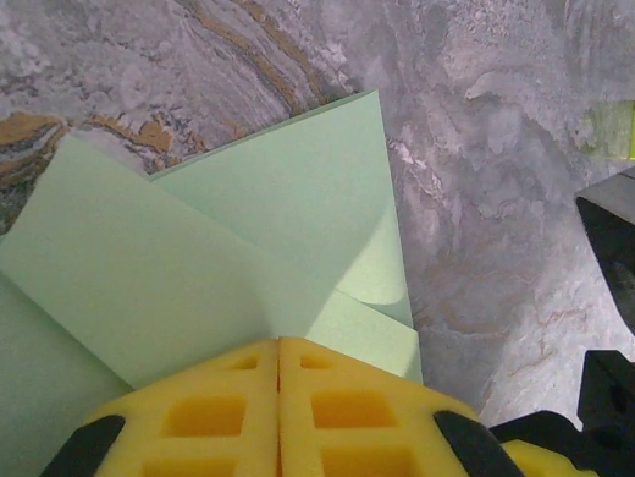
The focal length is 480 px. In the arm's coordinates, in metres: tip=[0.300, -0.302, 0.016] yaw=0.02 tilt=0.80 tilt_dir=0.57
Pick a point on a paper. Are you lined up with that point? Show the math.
Paper: at (152, 284)
Spot straight below the gripper: (264, 359)
Offset right in the picture ~ -0.026 m
Offset up in the picture ~ 0.022 m
Picture right, in the arm's axes = (cos(yaw), sin(yaw)) = (cos(0.02), sin(0.02)) = (1.000, 0.020)
Picture up, in the arm's axes = (-sin(yaw), cos(yaw)) = (-0.020, 1.000)
Move = offset right * picture right + offset up * picture up = -0.026 * (1.000, 0.020) + 0.022 * (-0.020, 1.000) = (-0.026, 0.021) m
New position = tip + move = (0.300, -0.302) + (-0.026, 0.021) = (0.274, -0.281) m
Distance to move = sqrt((-0.026)**2 + 0.021**2) = 0.033 m
Lined up (within 0.02 m)? 0.033 >= 0.02, so no
